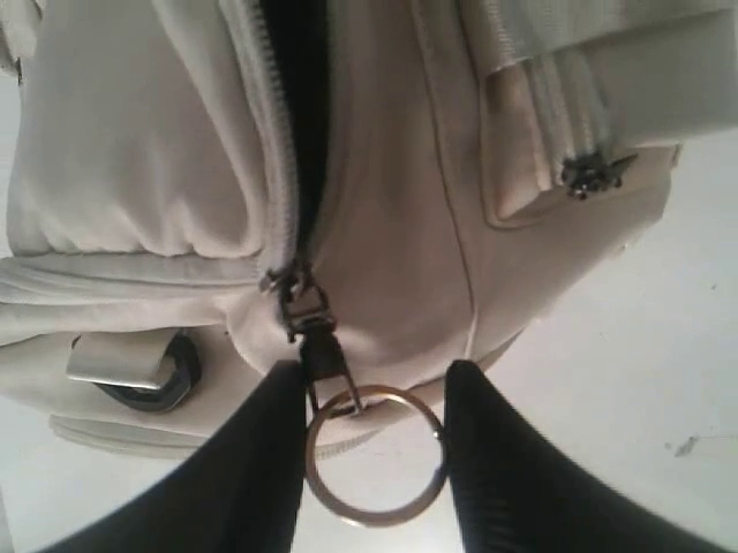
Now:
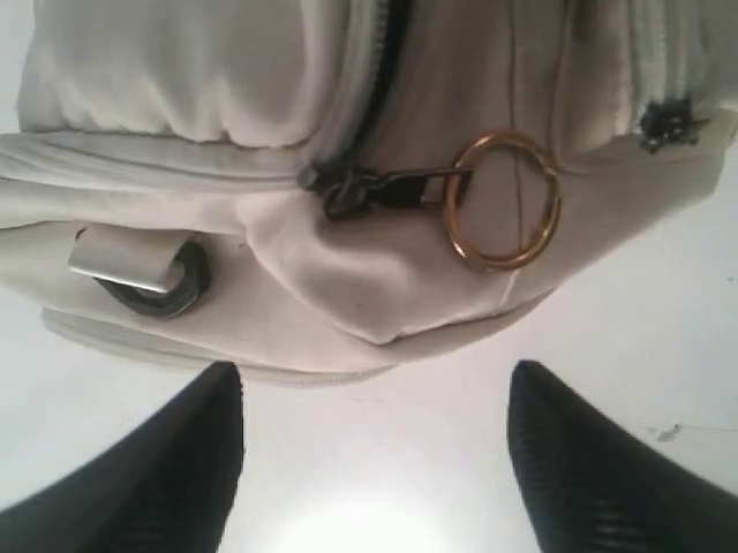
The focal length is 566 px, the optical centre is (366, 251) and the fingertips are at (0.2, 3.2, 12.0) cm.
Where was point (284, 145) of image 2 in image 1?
[240, 256]
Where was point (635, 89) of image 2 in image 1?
[548, 150]
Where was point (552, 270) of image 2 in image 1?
[510, 318]
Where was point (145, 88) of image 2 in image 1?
[116, 214]
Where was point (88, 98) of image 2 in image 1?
[66, 226]
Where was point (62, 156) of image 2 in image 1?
[50, 279]
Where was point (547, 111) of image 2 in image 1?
[477, 176]
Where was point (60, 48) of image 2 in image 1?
[37, 183]
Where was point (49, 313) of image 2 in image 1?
[55, 420]
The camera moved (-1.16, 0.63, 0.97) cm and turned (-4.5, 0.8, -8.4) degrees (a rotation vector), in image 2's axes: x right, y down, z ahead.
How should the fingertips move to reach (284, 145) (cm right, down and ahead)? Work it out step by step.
Same point in image 1: (240, 256)
Lens distortion: small
Without the rotation = (240, 256) rotated by (4.5, -0.8, 8.4) degrees = (235, 192)
Shift in x = 235 - 284 = -49 px
Pixels from centre = 235 - 366 = -131 px
Depth = (focal length · move right - pixels from centre · move ahead) / shift = (566 · (-1.16) - (-131) · 0.97) / (-49) = (-656.56 - (-127.07)) / (-49) = -529.49 / (-49) = 10.8 cm
Right of the camera = (x - centre x) · depth / focal length = (284 - 366) · 10.8 / 566 = -1.6 cm
Down from the camera = (y - centre y) · depth / focal length = (145 - 251) · 10.8 / 566 = -2.0 cm
From the fingertips = (right, down, depth) - fingertips = (-1.6, -2.0, 10.8) - (0.2, 3.2, 12.0) = (-1.8, -5.2, -1.2) cm
Between the fingers? no
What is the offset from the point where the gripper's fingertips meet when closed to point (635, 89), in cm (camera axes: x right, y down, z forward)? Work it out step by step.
Same point in image 1: (548, 150)
Lens distortion: small
Without the rotation = (548, 150) rotated by (4.5, -0.8, 8.4) degrees = (558, 132)
Shift in x = 558 - 635 = -77 px
Pixels from centre = 558 - 366 = 192 px
Depth = (focal length · move right - pixels from centre · move ahead) / shift = (566 · (-1.16) - 192 · 0.97) / (-77) = (-656.56 - 186.24) / (-77) = -842.8 / (-77) = 10.9 cm
Right of the camera = (x - centre x) · depth / focal length = (635 - 366) · 10.9 / 566 = 5.2 cm
Down from the camera = (y - centre y) · depth / focal length = (89 - 251) · 10.9 / 566 = -3.1 cm
From the fingertips = (right, down, depth) - fingertips = (5.2, -3.1, 10.9) - (0.2, 3.2, 12.0) = (5.0, -6.3, -1.1) cm
Between the fingers? no
